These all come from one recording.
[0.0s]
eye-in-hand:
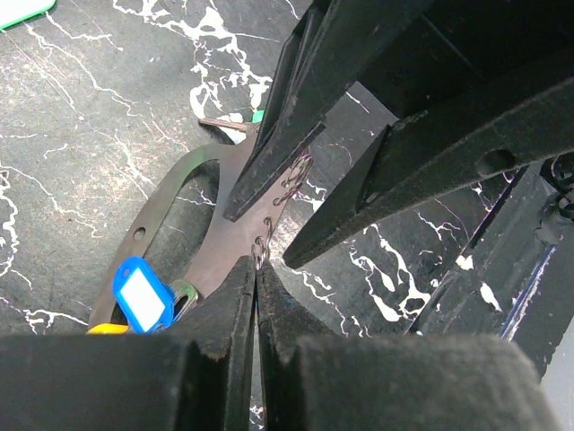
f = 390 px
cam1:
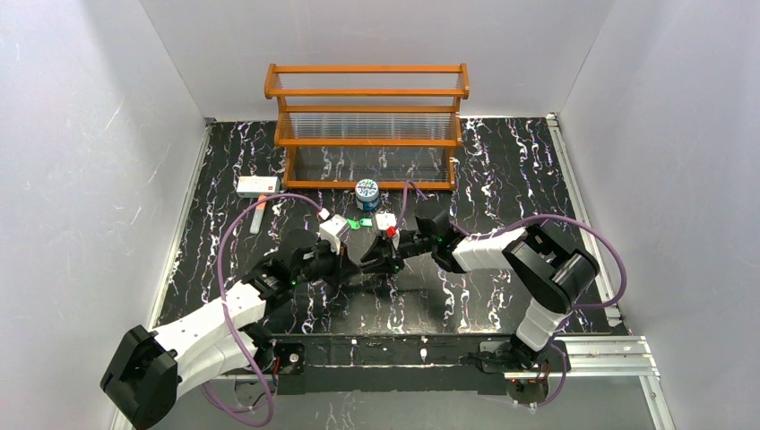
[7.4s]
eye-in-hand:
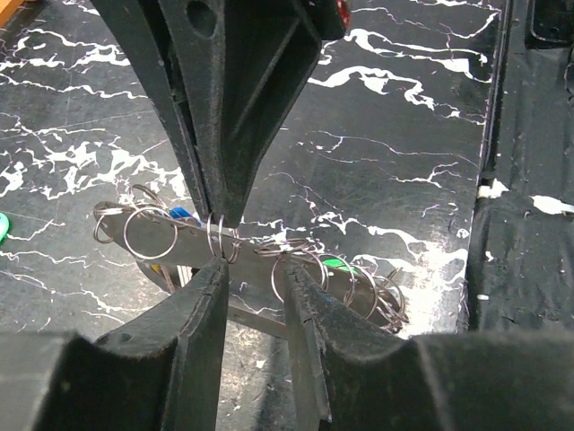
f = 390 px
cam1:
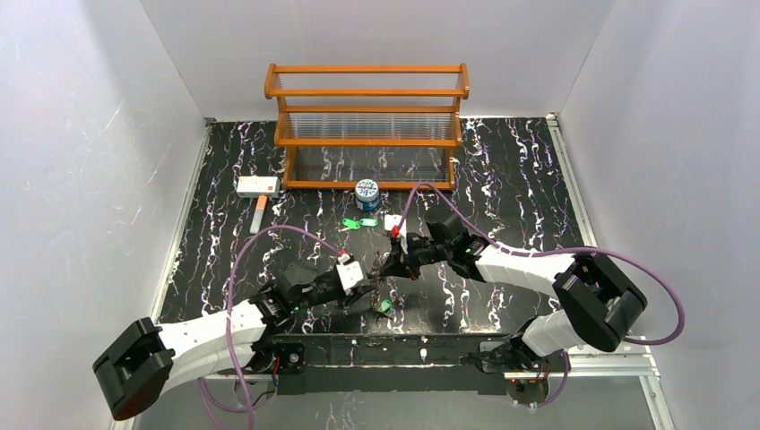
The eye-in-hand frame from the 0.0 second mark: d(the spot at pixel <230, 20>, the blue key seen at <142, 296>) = 18.3 cm
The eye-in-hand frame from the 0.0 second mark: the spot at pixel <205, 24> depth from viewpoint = 24.1 cm
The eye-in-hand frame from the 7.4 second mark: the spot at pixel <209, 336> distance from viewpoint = 9.6 cm
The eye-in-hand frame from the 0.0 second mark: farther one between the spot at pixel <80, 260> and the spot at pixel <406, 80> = the spot at pixel <80, 260>
